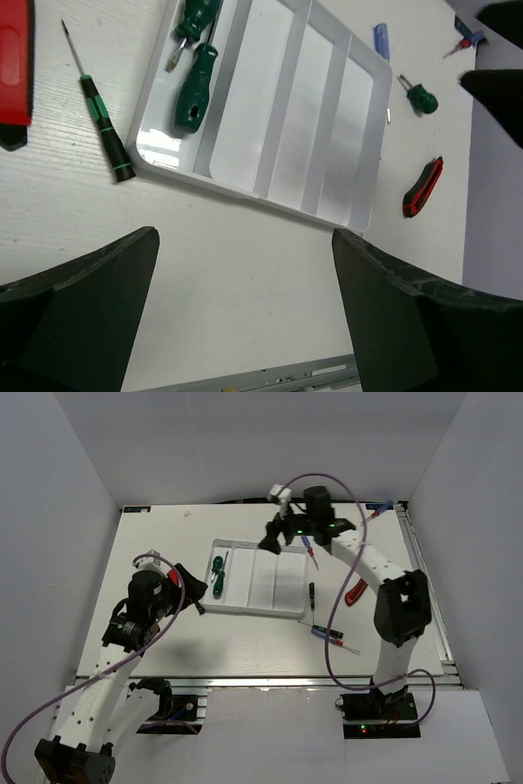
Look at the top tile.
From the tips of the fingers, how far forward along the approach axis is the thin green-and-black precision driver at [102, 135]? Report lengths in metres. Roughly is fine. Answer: 0.14 metres along the approach axis.
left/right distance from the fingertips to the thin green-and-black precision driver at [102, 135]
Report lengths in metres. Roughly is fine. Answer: About 0.13 metres to the left.
